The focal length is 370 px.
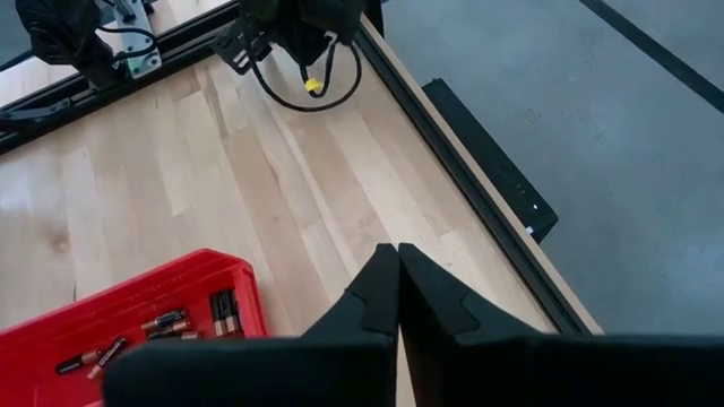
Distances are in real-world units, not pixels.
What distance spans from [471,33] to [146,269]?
1.679 m

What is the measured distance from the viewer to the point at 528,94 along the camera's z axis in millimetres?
1499

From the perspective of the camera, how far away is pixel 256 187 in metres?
0.483

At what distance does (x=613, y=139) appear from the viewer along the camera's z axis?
53.73 inches

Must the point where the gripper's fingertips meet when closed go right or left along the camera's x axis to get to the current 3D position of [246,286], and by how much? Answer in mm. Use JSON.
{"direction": "left", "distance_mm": 131}

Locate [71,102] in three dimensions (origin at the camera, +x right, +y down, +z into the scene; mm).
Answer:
(-453, -155, 572)

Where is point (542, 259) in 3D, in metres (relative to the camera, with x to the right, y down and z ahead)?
(0.191, 0.061, 0.383)

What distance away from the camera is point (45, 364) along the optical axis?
411 mm

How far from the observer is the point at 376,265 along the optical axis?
89mm

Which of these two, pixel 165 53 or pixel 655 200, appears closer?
pixel 165 53

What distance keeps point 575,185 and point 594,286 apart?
14.16 inches

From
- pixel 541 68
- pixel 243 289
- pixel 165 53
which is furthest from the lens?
pixel 541 68

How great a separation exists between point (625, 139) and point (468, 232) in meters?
1.304

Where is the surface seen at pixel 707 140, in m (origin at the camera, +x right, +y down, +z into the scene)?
(1.248, -0.216, 1.309)

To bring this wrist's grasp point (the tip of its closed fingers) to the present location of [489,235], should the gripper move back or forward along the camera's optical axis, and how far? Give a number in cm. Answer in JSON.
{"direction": "forward", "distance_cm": 30.4}

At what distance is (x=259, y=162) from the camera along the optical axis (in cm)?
49.8

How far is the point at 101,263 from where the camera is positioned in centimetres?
47.1

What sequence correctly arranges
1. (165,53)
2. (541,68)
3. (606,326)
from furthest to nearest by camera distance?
(541,68) > (606,326) > (165,53)

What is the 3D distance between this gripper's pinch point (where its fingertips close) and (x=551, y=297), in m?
0.325

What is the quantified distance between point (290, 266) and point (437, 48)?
1.518 metres

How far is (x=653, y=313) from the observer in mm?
1116

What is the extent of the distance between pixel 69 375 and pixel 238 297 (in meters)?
0.230

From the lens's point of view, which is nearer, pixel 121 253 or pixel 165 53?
pixel 121 253

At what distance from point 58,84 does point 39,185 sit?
176 millimetres

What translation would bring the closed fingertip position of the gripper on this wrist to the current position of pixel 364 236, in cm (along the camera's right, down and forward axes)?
(-0.5, 2.4, 32.5)

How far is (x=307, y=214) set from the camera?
45.7cm

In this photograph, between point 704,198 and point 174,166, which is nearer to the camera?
point 174,166
